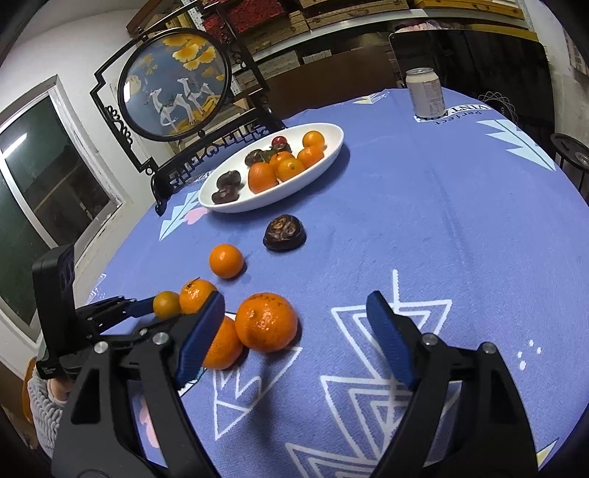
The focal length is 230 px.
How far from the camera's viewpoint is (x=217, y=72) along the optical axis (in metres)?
0.417

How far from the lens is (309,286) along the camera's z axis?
0.602 ft

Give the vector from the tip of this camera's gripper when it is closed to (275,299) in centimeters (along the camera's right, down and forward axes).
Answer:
(-1.4, 0.9, 2.0)

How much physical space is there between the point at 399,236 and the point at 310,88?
3.750 feet

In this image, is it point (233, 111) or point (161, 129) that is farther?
point (233, 111)

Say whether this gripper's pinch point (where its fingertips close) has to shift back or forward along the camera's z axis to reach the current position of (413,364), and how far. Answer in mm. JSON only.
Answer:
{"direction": "back", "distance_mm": 68}

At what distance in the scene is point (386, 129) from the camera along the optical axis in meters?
0.340

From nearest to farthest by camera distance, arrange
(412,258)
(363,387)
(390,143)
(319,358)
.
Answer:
(363,387), (319,358), (412,258), (390,143)

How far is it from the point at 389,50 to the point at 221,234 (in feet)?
3.700

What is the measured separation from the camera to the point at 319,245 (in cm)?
21.3

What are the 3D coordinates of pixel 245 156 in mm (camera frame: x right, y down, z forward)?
(-102, -160, 443)

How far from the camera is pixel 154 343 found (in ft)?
0.214

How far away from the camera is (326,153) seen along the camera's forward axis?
334 millimetres

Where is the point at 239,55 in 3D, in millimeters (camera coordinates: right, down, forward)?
(-135, -433, 412)

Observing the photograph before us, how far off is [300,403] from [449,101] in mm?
553

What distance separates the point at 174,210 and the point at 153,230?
2.75 inches

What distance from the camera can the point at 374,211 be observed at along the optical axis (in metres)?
0.213

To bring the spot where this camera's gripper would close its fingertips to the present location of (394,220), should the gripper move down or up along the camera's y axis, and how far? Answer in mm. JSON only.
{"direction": "up", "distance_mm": 48}

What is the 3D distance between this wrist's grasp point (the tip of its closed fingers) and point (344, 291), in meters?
0.052

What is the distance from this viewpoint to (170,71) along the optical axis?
380 mm

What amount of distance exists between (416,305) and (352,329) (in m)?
0.047

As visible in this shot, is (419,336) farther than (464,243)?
No

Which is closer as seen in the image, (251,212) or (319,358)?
(319,358)

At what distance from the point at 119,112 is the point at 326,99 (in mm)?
980

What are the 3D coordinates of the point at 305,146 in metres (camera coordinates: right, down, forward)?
(0.017, -0.138, 0.341)

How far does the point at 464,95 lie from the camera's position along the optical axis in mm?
336

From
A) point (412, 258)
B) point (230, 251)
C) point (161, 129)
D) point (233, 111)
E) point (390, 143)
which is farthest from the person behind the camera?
point (233, 111)
